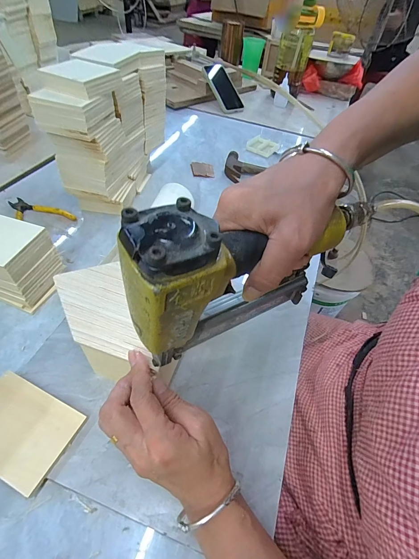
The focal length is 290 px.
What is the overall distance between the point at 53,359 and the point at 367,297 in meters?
1.391

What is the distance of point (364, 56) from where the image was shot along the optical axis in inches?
63.04

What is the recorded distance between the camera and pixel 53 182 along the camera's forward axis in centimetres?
57.1

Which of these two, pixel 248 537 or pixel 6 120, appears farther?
pixel 6 120

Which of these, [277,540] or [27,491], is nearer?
[27,491]

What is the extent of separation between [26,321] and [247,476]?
0.323 meters

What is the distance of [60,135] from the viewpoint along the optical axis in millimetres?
415

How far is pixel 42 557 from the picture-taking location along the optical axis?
0.782 feet

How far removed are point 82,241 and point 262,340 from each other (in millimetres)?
332

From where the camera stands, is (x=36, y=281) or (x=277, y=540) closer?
(x=277, y=540)

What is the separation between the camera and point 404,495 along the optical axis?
0.173 m

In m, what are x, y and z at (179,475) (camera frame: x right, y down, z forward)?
(-0.022, 0.148, 0.219)

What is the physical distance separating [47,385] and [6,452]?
0.222 ft

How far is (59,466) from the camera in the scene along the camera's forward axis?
0.272 meters

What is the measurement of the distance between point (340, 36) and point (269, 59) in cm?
24.2

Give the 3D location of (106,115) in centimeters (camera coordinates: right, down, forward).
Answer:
(-15.2, -24.2, 42.7)

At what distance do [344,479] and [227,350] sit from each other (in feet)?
0.563

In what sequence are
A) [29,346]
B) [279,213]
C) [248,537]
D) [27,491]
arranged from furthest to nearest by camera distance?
1. [29,346]
2. [27,491]
3. [248,537]
4. [279,213]

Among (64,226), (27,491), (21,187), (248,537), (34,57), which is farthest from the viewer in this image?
(34,57)

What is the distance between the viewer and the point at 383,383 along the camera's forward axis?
23.0 centimetres

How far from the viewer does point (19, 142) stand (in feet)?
2.046

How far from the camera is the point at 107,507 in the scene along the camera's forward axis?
0.846 ft

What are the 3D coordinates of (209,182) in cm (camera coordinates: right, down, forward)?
(0.0, -21.4, 63.5)
